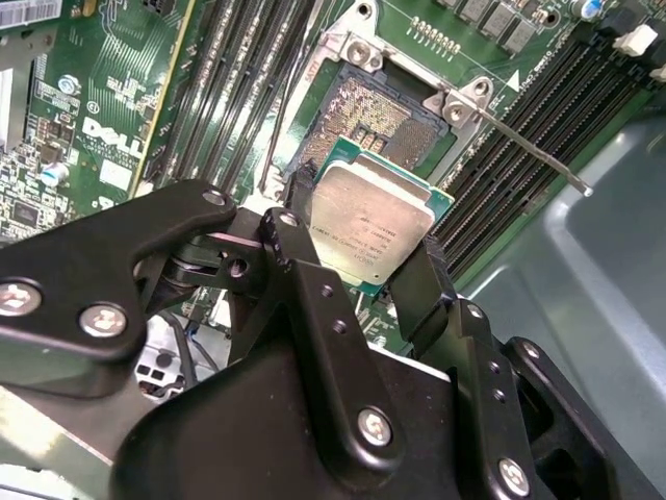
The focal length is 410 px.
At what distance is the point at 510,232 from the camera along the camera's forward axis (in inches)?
8.05

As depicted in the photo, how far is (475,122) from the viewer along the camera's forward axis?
0.561 ft

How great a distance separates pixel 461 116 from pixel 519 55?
31 millimetres

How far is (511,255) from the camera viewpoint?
207 mm

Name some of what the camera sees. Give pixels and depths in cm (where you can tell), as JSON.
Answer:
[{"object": "thin metal lever", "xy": [540, 156]}, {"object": "cpu", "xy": [374, 224], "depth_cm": 14.7}]

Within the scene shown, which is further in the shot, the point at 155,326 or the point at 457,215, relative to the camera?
the point at 155,326

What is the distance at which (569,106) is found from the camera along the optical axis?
0.555ft

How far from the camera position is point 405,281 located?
5.89 inches

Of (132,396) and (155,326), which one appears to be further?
(155,326)

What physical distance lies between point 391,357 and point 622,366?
0.096m

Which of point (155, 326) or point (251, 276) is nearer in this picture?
point (251, 276)

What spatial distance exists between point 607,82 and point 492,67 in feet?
0.151

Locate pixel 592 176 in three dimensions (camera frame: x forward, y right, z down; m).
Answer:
(0.184, 0.118, -0.032)

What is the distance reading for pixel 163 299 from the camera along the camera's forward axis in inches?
3.92

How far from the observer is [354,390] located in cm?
6.6

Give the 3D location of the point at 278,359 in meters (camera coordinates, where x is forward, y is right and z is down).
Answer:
(0.074, -0.010, 0.020)

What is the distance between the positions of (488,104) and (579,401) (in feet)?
0.392

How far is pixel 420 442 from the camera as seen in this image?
7.3cm
